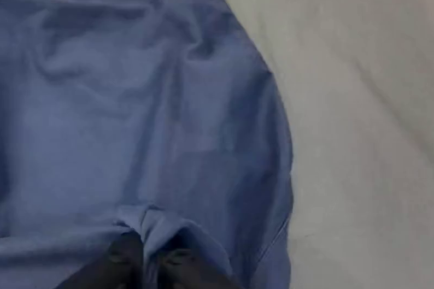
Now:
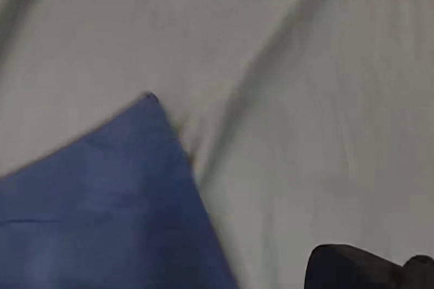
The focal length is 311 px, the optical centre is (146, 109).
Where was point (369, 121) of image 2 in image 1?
out of view
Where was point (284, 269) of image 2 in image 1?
[280, 58]
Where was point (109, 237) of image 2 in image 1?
[140, 15]
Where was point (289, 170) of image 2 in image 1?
[274, 4]
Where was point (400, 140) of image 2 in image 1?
[360, 5]
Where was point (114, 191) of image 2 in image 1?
out of view
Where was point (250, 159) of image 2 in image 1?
out of view
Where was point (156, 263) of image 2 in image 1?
[178, 29]
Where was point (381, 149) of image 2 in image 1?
[344, 6]
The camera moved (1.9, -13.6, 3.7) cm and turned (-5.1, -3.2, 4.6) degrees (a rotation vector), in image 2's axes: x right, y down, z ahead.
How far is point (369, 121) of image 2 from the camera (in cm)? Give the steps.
In image 1: out of view, so can't triangulate
Depth ≈ 16.1 cm
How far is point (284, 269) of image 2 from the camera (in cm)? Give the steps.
In image 1: (280, 58)
Lens distortion: too large to triangulate
Depth ≈ 13.6 cm
